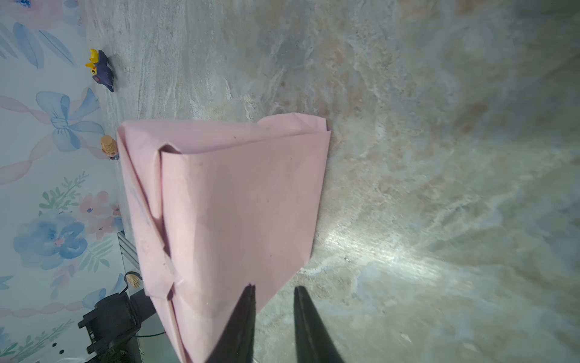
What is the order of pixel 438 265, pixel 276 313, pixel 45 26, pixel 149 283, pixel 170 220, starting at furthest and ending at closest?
pixel 45 26
pixel 276 313
pixel 438 265
pixel 149 283
pixel 170 220

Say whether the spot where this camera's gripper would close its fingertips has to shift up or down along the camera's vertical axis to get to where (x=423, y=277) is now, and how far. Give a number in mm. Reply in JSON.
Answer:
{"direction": "down", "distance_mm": 22}

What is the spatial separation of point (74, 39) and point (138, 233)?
0.717 meters

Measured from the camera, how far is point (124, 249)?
2.149 feet

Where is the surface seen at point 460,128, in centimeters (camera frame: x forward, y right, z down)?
(13.4, 12.2, -3.3)

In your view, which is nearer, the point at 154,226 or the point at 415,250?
the point at 154,226

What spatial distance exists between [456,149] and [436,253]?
0.074 meters

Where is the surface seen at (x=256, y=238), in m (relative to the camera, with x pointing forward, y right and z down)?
(0.135, -0.014, 0.035)

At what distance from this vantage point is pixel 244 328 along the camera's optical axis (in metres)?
0.077

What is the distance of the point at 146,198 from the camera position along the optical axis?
11.1 cm

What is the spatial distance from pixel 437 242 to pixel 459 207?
0.029 meters

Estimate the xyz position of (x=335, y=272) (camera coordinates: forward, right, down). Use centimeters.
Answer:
(21.0, 6.0, 8.7)

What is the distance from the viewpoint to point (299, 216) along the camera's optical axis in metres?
0.174

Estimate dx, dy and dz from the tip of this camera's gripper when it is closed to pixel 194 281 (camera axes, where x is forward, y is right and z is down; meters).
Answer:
(0.014, -0.045, -0.001)

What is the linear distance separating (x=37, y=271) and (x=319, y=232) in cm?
77.8

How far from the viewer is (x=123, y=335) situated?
0.418m

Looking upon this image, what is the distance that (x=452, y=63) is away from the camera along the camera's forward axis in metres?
0.131

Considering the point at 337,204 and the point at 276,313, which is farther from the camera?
the point at 276,313

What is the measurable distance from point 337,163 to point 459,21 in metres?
0.113

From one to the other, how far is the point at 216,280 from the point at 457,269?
17.2 cm

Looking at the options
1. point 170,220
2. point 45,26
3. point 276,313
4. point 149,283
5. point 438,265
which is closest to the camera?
point 170,220

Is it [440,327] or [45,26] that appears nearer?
[440,327]

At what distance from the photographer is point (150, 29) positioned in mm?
323

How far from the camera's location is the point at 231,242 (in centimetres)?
11.9

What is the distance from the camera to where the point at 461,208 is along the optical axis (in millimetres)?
142

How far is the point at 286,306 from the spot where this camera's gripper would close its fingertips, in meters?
0.196

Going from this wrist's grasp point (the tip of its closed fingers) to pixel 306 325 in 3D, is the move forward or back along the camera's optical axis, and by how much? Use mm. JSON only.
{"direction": "back", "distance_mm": 26}
